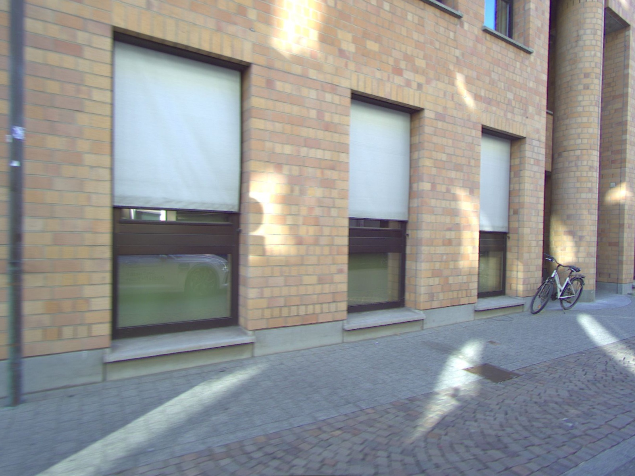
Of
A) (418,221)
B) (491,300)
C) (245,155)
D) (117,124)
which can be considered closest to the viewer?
(117,124)

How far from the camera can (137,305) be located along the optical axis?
4595 mm

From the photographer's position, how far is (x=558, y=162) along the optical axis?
9.73m

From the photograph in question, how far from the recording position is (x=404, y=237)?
21.7 feet

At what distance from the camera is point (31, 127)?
11.7 ft

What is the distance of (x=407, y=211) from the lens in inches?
258

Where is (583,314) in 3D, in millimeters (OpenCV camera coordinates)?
(5299, 1469, 7776)

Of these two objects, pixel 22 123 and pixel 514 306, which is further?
pixel 514 306

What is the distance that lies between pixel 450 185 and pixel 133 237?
5027mm

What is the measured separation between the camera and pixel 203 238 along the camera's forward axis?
15.8 feet

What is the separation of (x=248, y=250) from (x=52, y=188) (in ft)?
6.71

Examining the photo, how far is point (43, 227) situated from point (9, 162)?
2.03ft

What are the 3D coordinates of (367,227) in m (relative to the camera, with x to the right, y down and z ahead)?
(0.79, -0.16, 6.19)

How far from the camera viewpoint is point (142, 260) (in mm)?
4593

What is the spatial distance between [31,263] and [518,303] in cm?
808

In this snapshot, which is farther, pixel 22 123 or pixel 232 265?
pixel 232 265

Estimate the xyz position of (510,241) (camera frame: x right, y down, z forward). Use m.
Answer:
(4.03, 0.07, 8.15)

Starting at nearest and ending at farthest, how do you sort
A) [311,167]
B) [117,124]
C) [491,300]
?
[117,124]
[311,167]
[491,300]

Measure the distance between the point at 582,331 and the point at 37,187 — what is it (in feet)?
25.8

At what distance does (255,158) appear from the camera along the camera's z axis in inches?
187

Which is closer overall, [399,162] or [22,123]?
[22,123]

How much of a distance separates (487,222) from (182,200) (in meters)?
5.94

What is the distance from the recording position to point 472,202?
7054 mm
